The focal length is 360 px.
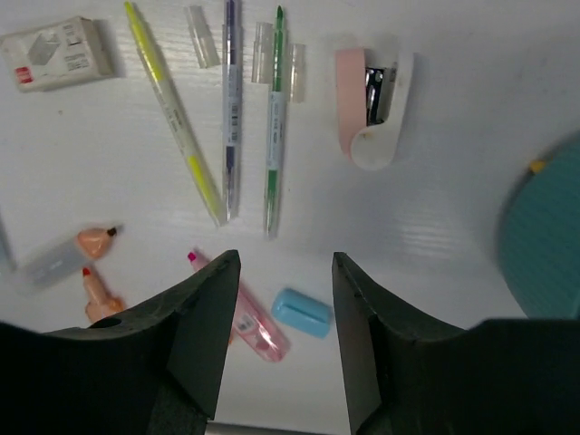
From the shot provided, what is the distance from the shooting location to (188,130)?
0.229m

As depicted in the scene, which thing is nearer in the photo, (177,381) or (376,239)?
(177,381)

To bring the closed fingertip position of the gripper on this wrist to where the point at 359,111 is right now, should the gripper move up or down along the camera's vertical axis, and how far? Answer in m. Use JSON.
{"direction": "up", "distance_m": 0.076}

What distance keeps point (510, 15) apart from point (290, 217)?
0.175 m

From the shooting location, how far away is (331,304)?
275mm

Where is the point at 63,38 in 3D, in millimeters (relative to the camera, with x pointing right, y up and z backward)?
(-132, 100, -199)

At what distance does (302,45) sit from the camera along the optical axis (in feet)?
0.677

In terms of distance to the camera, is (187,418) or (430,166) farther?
(430,166)

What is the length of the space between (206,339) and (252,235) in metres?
0.159

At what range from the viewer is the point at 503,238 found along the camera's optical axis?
22.9 cm

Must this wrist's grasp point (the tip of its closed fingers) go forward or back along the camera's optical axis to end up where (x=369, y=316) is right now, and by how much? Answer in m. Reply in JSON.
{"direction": "back", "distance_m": 0.069}

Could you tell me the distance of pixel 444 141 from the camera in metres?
0.223

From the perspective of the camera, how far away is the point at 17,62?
0.672ft

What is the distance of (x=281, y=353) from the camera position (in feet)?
0.937

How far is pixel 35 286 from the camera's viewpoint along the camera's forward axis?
10.87 inches

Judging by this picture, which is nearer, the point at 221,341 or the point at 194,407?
the point at 194,407

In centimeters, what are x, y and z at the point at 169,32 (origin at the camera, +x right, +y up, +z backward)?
(-7.5, 10.8, -20.8)

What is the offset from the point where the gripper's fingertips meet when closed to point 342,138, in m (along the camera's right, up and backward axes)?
(0.031, 0.063, -0.055)

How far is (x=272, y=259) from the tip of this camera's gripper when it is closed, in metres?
0.115

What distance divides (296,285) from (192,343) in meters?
0.186

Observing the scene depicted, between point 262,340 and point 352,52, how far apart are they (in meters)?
0.213

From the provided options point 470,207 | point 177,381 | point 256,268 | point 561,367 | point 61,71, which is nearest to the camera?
point 561,367

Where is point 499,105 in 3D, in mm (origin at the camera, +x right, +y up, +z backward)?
(122, 66, -213)

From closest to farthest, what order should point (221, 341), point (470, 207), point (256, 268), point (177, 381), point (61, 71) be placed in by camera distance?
point (177, 381), point (221, 341), point (61, 71), point (470, 207), point (256, 268)

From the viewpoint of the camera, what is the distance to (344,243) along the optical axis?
0.833ft

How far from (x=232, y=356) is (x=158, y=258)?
4.18 inches
